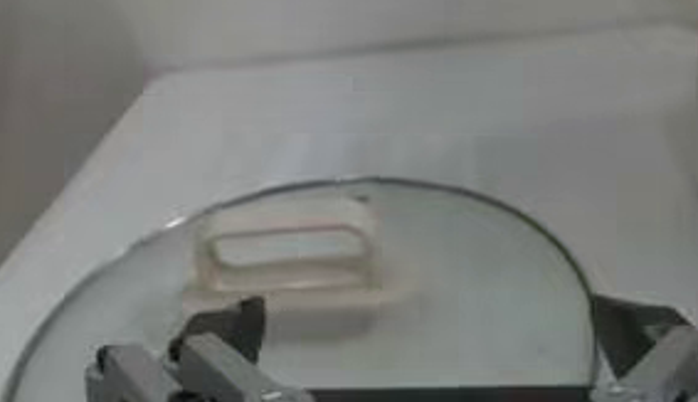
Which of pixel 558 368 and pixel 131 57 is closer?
pixel 558 368

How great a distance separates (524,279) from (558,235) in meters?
0.05

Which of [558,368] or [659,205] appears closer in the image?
[558,368]

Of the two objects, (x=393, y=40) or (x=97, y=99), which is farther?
(x=97, y=99)

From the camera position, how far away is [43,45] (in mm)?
777

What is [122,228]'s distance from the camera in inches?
20.88

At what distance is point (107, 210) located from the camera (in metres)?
0.55

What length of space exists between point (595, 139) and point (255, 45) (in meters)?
0.35

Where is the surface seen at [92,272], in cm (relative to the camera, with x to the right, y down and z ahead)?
(-14.9, 4.0, 48.5)

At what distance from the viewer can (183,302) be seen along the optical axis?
0.44m

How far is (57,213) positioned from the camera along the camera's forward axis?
55.9 cm

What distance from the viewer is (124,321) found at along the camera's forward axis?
44.1cm

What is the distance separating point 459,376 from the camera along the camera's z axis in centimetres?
36.7

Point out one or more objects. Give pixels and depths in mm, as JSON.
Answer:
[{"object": "cover", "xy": [307, 309], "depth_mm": 418}]

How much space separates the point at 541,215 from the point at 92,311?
0.835 ft

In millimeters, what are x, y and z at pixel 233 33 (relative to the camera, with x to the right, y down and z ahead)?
(-107, -157, 752)

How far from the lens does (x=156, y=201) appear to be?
55.3cm

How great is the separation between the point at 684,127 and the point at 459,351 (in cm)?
25.6
